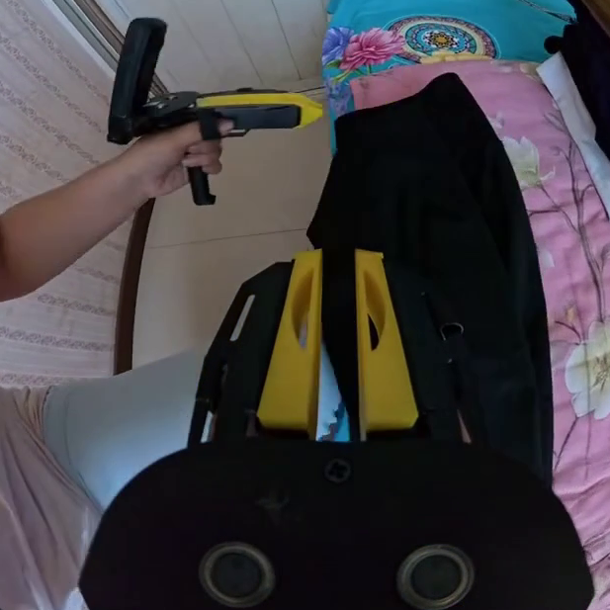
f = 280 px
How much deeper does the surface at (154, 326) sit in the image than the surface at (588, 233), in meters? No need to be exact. 0.99 m.
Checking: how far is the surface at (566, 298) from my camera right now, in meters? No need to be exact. 0.20 m or so.
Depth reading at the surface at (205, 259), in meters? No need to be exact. Roughly 1.13 m.
